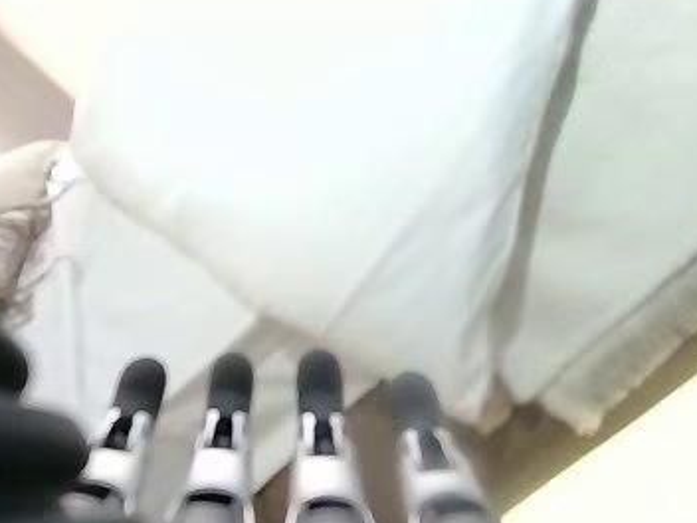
What depth does the camera see the surface at [684, 139] at?
1. 57.8 centimeters
2. 11.4 centimeters
3. 19.5 centimeters
4. 33.6 centimeters
Answer:
1
What's the range from the camera to the surface at [694, 104]?
1. 91.3 centimeters
2. 57.9 centimeters
Answer:
2
How far from the camera would you say the surface at [494, 313] is?
1. 55.5 centimeters
2. 16.2 centimeters
3. 30.0 centimeters
Answer:
1
Based on this photo, what's the distance between the surface at [381, 347] and the surface at [389, 236]?
1. 10.1 centimeters
2. 20.2 centimeters
Answer:
1
